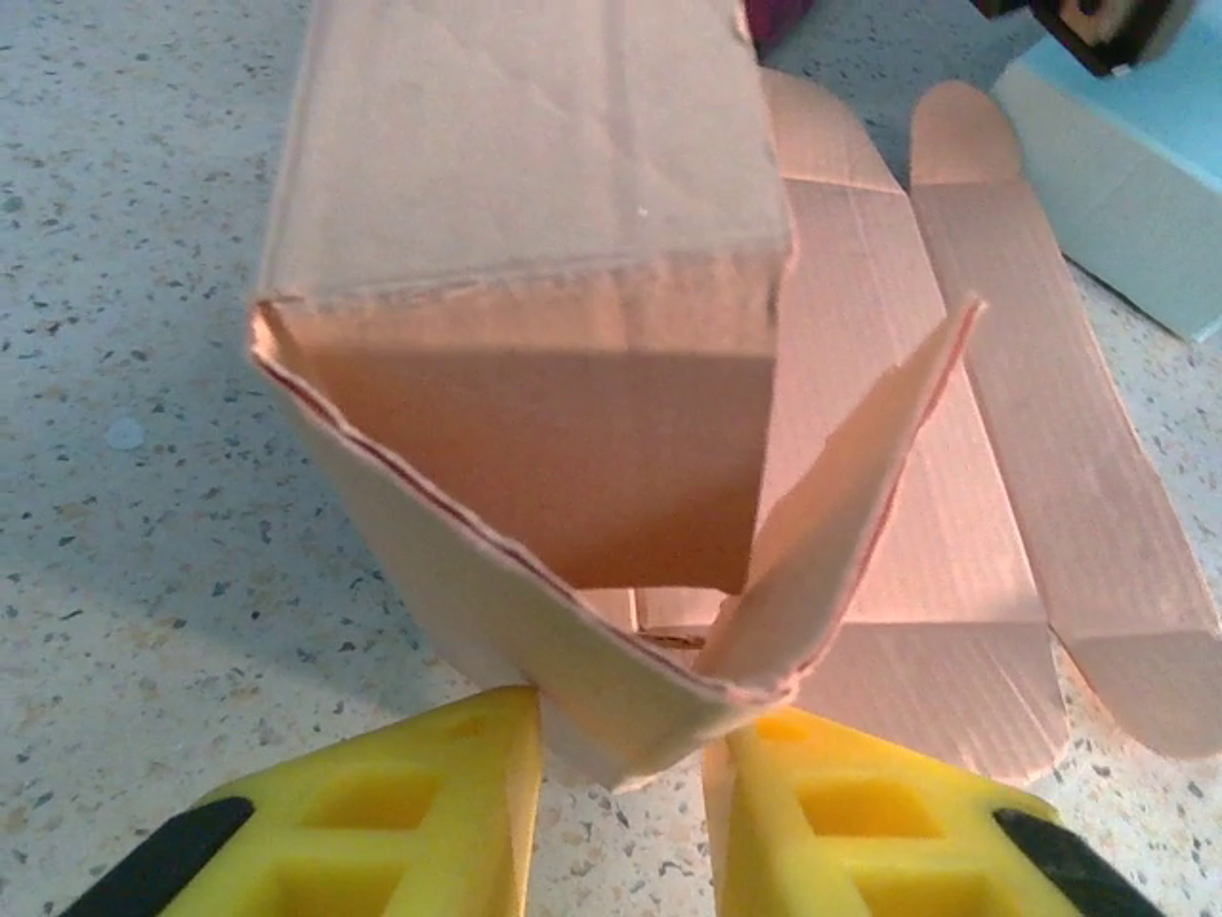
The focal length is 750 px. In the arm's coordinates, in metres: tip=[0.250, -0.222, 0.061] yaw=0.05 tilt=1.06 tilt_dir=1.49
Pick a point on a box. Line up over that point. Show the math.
Box: pixel (535, 230)
Going straight down, the gripper lands at: (557, 791)
Gap right in the picture ≈ -0.020 m
Gap up in the picture ≈ 0.021 m
Picture right, in the arm's axes = (cos(yaw), sin(yaw)) = (cos(0.05), sin(0.05)) = (0.999, 0.050)
Picture up, in the arm's axes = (-sin(yaw), cos(yaw)) = (-0.050, 0.999)
Move = gap right × picture right + gap up × picture up = -0.020 × (0.999, 0.050) + 0.021 × (-0.050, 0.999) = (-0.021, 0.020) m
Goal = tip + move = (0.250, -0.222) + (-0.021, 0.020) = (0.229, -0.202) m
Length of the move = √((-0.021)² + 0.020²) = 0.029 m
Lined up already (within 0.02 m)? 0.029 ≥ 0.02, so no
